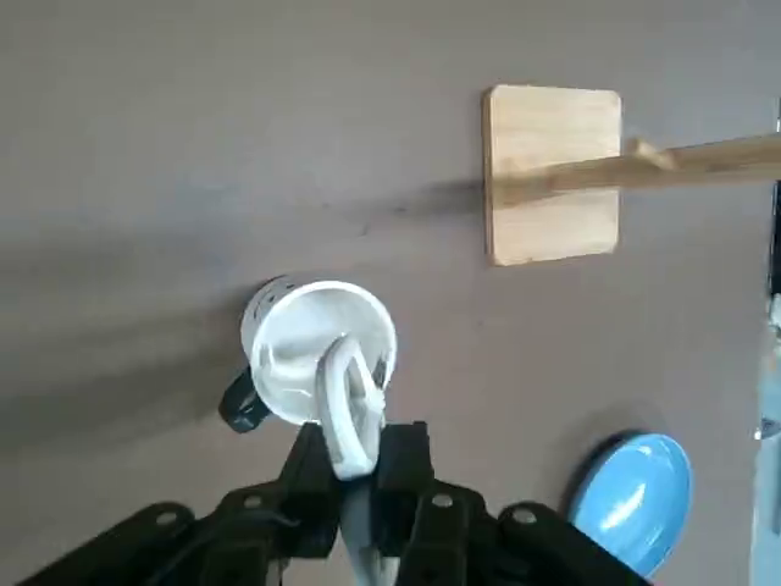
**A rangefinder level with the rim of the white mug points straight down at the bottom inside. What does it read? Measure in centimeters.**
Roughly 7.3 cm.

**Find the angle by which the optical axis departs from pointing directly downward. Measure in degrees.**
Roughly 25 deg.

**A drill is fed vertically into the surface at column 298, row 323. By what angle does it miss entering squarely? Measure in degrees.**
Roughly 10 deg.

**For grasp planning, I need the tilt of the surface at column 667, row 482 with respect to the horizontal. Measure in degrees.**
Roughly 15 deg.

